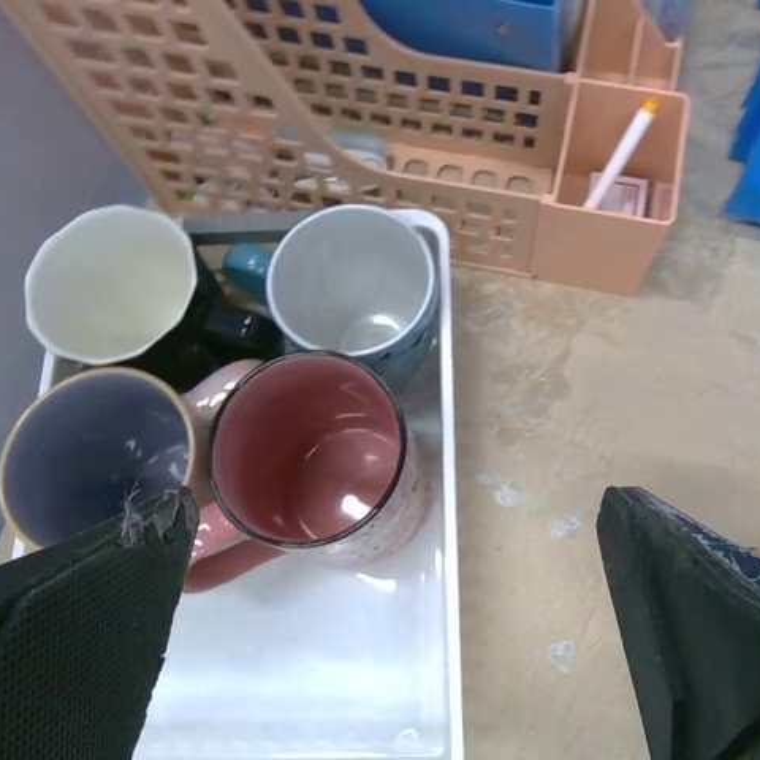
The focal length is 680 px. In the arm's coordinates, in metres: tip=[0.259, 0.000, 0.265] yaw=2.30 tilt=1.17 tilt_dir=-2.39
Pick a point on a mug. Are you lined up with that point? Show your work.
Mug: pixel (312, 458)
Spot straight below the gripper: (440, 567)
Offset right in the picture ≈ -0.077 m
Offset up in the picture ≈ 0.066 m
Picture right, in the arm's axes = (cos(yaw), sin(yaw)) = (cos(2.30), sin(2.30)) = (-0.666, 0.746)
Picture up, in the arm's axes = (-sin(yaw), cos(yaw)) = (-0.746, -0.666)
Move = offset right × picture right + offset up × picture up = -0.077 × (-0.666, 0.746) + 0.066 × (-0.746, -0.666) = (0.002, -0.101) m
Goal = tip + move = (0.259, 0.000) + (0.002, -0.101) = (0.261, -0.101) m
Distance to move = √(0.002² + (-0.101)²) = 0.101 m
Lined up (within 0.02 m)? 0.101 ≥ 0.02, so no
